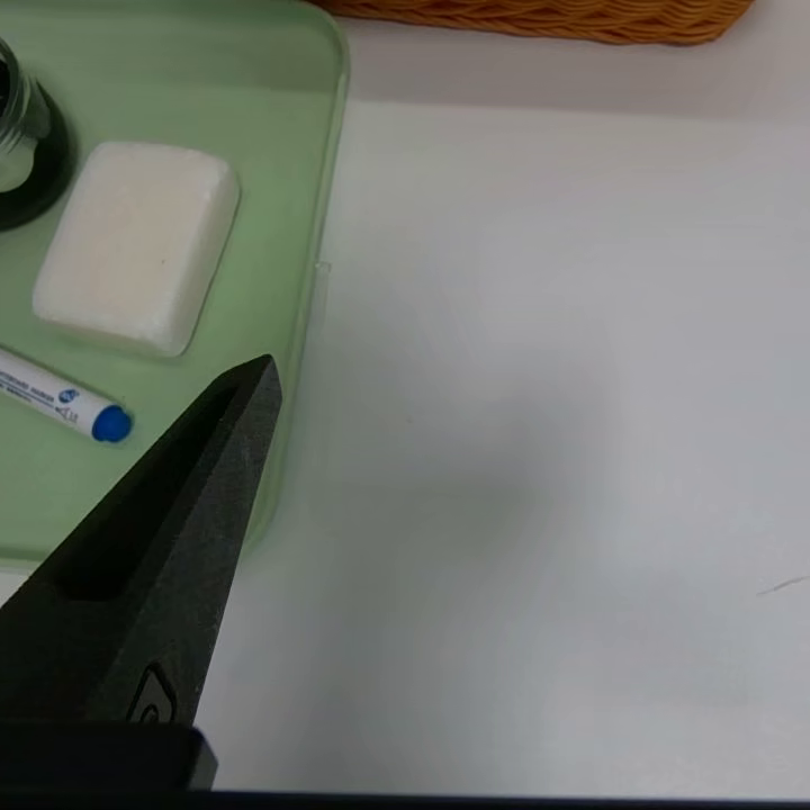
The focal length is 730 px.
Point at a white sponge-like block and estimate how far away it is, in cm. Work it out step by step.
Pixel: (133, 257)
Opposite edges: (102, 340), (173, 147)
Span in the image = √((173 - 102)² + (340 - 147)²) = 206 px
Real span ≈ 8.6 cm
Distance = focal length × real span / span in the image = 730 × 8.6 / 206 = 30.5 cm
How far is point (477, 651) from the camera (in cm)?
27.4
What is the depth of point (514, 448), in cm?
29.5
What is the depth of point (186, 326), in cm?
29.7
